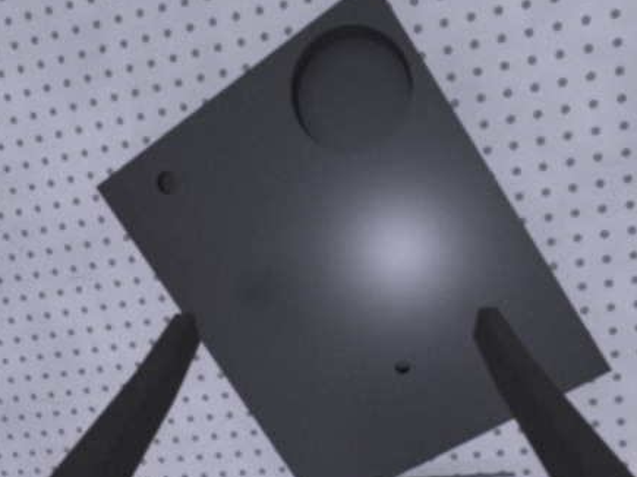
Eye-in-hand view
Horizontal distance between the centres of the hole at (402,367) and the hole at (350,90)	12 cm
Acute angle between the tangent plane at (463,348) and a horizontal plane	0 degrees
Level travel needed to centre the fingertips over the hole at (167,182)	10 cm
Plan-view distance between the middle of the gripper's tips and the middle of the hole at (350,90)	9 cm
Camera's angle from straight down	13 degrees
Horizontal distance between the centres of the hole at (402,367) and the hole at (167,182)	13 cm
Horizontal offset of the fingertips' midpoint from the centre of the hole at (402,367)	4 cm
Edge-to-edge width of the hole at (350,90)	5 cm
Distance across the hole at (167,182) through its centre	1 cm
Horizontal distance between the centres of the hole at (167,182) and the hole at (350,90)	9 cm
